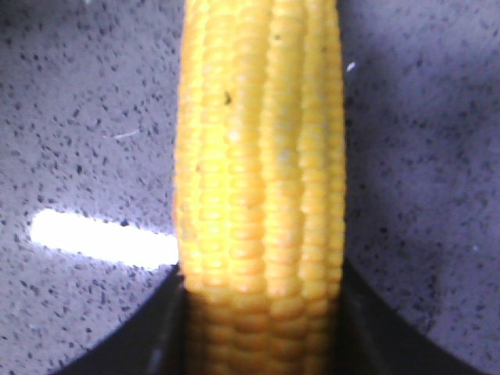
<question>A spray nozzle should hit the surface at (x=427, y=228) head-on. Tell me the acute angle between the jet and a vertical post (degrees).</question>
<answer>0</answer>
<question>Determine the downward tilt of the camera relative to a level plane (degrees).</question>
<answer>84</answer>
